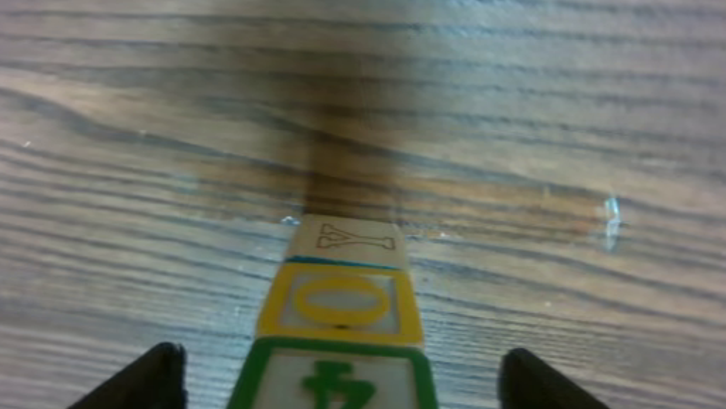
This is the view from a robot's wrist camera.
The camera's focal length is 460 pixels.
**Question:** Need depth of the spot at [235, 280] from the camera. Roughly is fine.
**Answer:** 14 centimeters

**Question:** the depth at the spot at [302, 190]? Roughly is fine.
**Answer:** 13 centimeters

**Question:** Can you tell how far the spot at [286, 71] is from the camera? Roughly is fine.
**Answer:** 12 centimeters

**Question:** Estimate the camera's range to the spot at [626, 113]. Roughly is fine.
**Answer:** 13 centimeters

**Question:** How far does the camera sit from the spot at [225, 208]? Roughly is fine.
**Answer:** 14 centimeters

